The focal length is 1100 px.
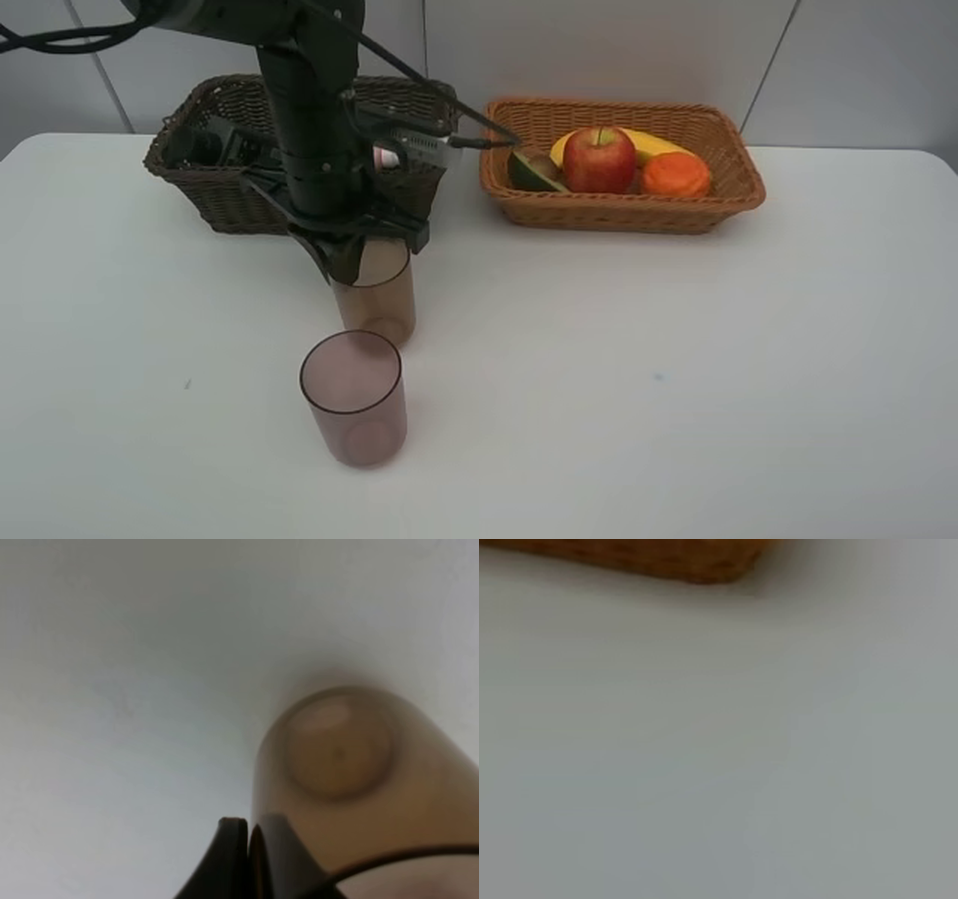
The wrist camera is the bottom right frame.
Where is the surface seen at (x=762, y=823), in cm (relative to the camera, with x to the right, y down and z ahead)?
(1.8, 4.3, 46.7)

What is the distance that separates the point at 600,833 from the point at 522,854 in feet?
0.11

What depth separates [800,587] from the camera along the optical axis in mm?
568

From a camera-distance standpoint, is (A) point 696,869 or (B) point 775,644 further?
(B) point 775,644

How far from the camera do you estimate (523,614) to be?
0.53 m

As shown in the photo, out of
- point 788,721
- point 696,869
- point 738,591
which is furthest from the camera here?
point 738,591

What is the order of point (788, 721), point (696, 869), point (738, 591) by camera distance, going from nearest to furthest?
1. point (696, 869)
2. point (788, 721)
3. point (738, 591)

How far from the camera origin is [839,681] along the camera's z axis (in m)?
0.53

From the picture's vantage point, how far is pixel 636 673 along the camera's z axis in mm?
515

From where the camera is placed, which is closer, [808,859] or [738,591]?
[808,859]

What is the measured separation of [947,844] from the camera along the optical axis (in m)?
0.47

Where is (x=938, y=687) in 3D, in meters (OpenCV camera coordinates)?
(0.103, -0.015, 0.531)

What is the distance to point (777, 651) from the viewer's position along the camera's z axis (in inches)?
21.08

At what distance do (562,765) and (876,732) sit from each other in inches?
5.63

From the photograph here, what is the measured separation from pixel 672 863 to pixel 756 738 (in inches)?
3.08

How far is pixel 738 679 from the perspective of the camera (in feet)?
1.71

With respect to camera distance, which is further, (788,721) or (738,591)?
(738,591)

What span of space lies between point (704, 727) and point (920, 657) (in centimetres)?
11.8

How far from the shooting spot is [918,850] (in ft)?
1.53

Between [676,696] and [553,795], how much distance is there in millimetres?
80

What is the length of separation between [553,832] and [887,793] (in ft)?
0.47

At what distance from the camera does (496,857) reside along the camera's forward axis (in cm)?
43.9

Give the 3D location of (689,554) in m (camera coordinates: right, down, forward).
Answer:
(-0.014, -0.080, 0.533)
